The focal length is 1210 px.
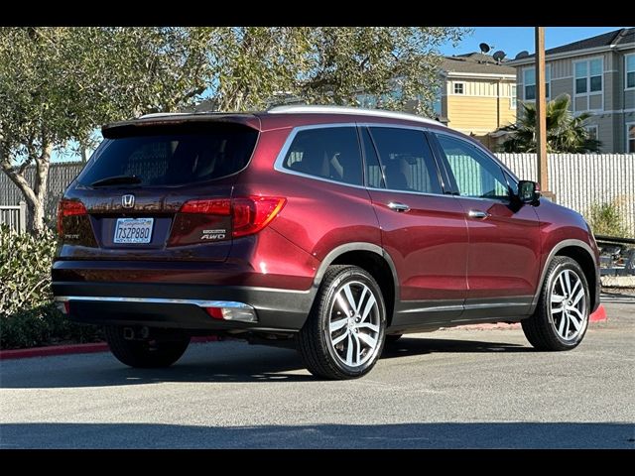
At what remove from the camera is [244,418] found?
737 cm

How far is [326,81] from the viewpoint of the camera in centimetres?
2278

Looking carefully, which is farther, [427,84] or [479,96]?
[479,96]

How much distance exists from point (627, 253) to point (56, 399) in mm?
14901

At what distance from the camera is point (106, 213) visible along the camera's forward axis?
8.88m

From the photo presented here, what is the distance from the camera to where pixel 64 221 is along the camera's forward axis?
9.19 meters

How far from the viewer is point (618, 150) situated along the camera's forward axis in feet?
168

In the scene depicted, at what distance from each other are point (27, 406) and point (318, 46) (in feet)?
48.1

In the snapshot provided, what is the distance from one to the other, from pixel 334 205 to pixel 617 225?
18354 mm

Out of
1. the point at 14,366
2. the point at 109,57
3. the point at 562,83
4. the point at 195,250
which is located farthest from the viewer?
the point at 562,83

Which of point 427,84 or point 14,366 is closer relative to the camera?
point 14,366

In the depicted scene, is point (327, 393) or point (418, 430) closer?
point (418, 430)

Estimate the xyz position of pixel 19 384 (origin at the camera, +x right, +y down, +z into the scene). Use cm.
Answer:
(-226, 111, 916)

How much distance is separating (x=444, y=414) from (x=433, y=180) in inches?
116

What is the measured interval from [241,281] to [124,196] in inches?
45.4

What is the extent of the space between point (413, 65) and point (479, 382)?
1464cm

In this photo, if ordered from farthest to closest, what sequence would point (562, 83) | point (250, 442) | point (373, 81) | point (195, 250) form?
point (562, 83), point (373, 81), point (195, 250), point (250, 442)

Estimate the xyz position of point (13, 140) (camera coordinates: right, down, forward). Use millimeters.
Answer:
(-5926, -1905, 23562)

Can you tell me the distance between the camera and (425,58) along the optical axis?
2295 cm

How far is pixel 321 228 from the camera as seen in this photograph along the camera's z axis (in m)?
8.71

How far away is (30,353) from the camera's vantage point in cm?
1087

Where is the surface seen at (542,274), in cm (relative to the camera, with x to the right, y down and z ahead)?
(201, 32, 1080)

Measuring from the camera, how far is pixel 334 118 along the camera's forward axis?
9391mm
